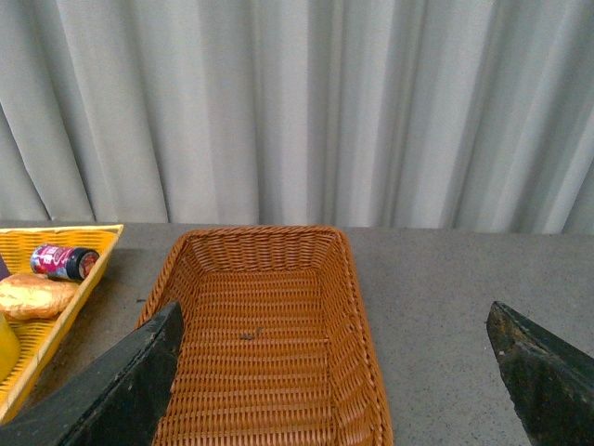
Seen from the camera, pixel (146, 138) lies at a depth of 24.3 in.
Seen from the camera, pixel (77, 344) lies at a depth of 17.8 in.
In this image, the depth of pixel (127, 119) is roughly 22.9 in.
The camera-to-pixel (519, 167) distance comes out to 24.7 in.
